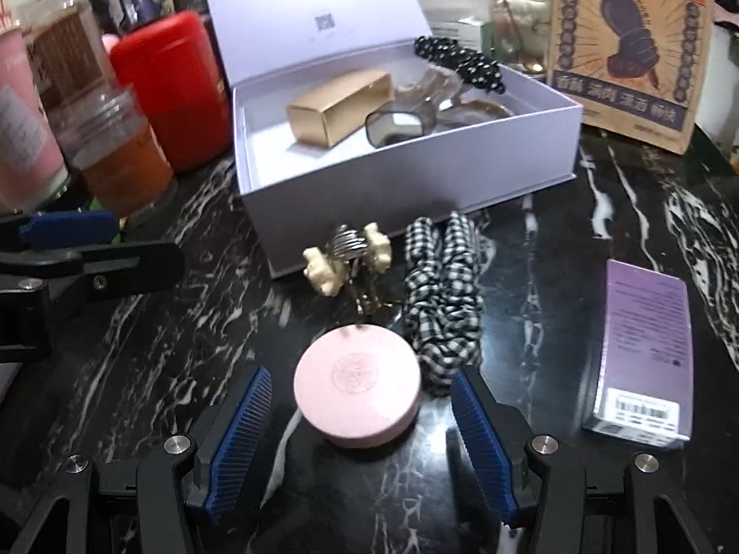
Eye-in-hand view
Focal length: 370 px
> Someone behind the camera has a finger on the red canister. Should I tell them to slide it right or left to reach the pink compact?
Right
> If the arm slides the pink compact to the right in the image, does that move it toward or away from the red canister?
Away from
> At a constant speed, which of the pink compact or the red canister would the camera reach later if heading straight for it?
The red canister
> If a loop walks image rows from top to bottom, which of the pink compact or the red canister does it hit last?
The pink compact
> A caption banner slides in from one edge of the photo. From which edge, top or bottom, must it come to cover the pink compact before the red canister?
Bottom
